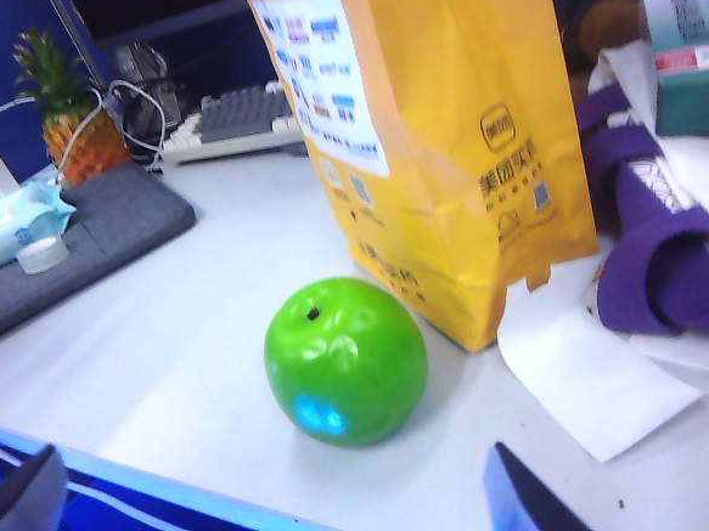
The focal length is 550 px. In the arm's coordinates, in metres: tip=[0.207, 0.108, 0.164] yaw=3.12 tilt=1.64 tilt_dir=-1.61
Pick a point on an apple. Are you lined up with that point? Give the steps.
Apple: pixel (345, 361)
Spot straight below the gripper: below the picture
Offset right in the picture ≈ -0.015 m
Offset up in the picture ≈ 0.133 m
Picture right, in the arm's axes = (cos(yaw), sin(yaw)) = (cos(3.12), sin(3.12)) = (-1.000, 0.022)
Picture up, in the arm's axes = (-sin(yaw), cos(yaw)) = (-0.022, -1.000)
Move = offset right · picture right + offset up · picture up = -0.015 · (-1.000, 0.022) + 0.133 · (-0.022, -1.000) = (0.012, -0.133) m
Goal = tip + move = (0.207, 0.108) + (0.012, -0.133) = (0.219, -0.025) m
Distance to move = √(0.012² + (-0.133)²) = 0.134 m
Lined up (within 0.02 m)? 0.134 ≥ 0.02, so no
